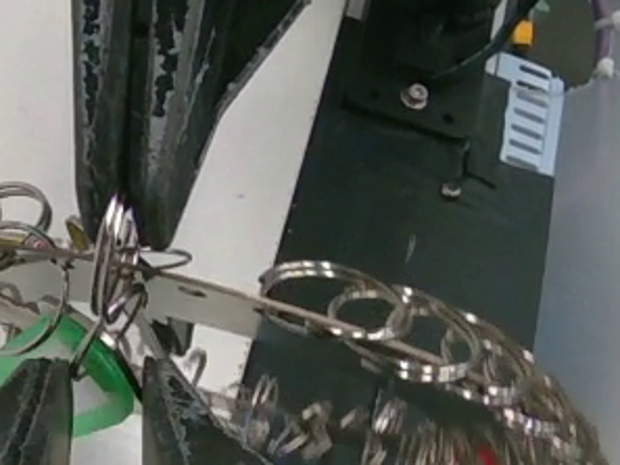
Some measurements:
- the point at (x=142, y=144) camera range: 5 in.
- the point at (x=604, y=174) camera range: 20 in.
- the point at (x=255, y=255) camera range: 17 in.
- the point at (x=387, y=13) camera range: 20 in.
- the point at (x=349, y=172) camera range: 18 in.
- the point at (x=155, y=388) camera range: 5 in.
